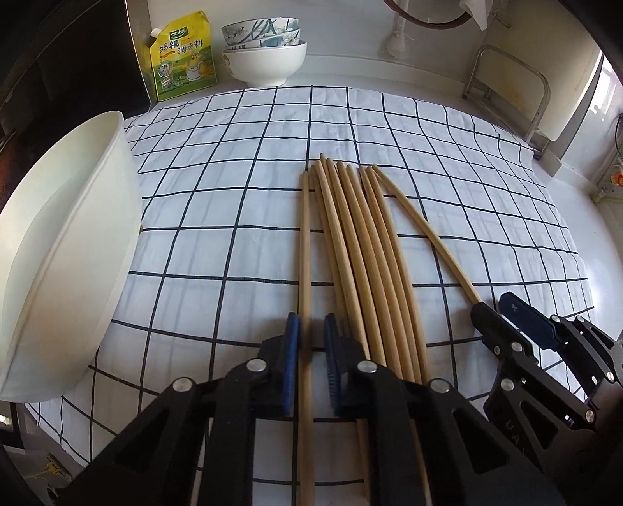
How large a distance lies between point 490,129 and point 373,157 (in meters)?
0.232

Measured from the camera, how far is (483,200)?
0.185 meters

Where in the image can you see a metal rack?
[506,90]

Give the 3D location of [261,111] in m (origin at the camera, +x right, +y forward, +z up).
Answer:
(-0.059, 0.242, 0.180)

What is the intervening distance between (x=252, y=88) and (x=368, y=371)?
0.345 m

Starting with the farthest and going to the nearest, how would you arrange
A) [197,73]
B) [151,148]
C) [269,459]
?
[197,73] > [151,148] > [269,459]

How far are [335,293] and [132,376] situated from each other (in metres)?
0.138

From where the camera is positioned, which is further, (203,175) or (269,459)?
(203,175)

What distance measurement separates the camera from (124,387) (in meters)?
0.098

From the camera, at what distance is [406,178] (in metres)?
0.189

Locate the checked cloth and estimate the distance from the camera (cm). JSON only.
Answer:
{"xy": [218, 217], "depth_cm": 16.1}

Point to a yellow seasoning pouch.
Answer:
(182,56)

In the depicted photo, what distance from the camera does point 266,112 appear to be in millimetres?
240

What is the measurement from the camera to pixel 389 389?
0.216 feet

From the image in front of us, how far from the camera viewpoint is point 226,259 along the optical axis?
14.5 centimetres

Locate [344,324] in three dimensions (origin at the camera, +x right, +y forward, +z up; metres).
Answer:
(0.018, 0.126, -0.034)

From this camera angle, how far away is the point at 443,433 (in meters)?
0.045

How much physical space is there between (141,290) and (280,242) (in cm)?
10.3

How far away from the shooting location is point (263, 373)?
0.074 meters

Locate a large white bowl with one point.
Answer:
(65, 249)

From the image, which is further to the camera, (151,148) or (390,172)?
(151,148)
